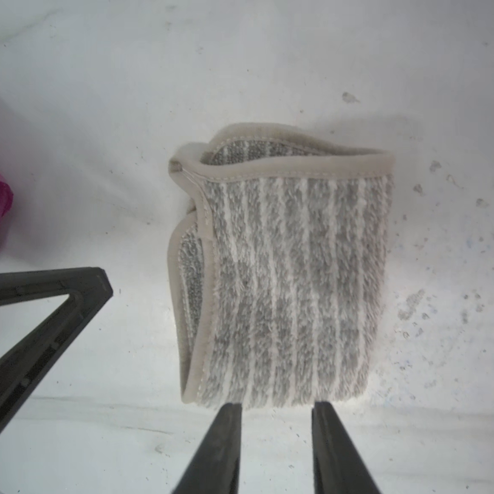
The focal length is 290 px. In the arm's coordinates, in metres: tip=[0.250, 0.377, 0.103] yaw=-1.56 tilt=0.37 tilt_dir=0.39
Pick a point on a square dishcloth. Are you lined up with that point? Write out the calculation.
Square dishcloth: at (289, 283)
Going straight down, the gripper lands at: (299, 331)
Error right in the image ~ -0.007 m
Error up in the image ~ 0.027 m
Image right, in the arm's axes = (cos(yaw), sin(yaw)) = (cos(-1.56), sin(-1.56)) = (0.011, -1.000)
Image up, in the arm's axes = (-sin(yaw), cos(yaw)) = (1.000, 0.011)
Move = error right * image right + error up * image up = -0.007 * (0.011, -1.000) + 0.027 * (1.000, 0.011) = (0.027, 0.007) m
Goal = tip + move = (0.250, 0.377) + (0.027, 0.007) = (0.277, 0.384) m
Distance to move = sqrt(0.027**2 + 0.007**2) = 0.028 m
Lined up (within 0.02 m)? 0.028 >= 0.02, so no
